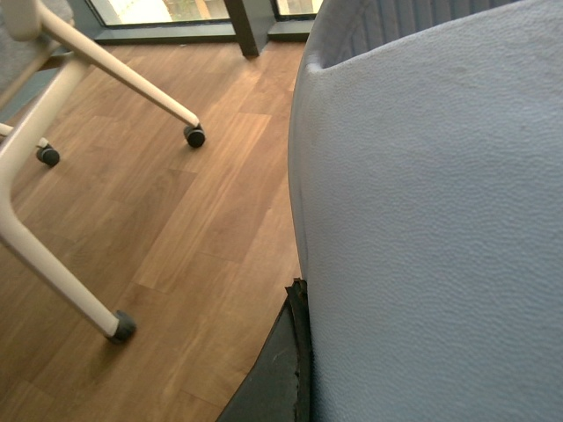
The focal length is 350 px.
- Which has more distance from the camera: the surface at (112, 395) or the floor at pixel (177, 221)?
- The floor at pixel (177, 221).
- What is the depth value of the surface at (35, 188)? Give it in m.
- Approximately 1.057 metres.
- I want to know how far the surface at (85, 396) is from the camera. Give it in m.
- Approximately 0.634 metres.
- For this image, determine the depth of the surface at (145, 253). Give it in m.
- Approximately 0.785 metres.
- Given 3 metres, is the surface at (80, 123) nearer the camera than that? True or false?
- True.
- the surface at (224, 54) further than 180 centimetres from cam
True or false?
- False.
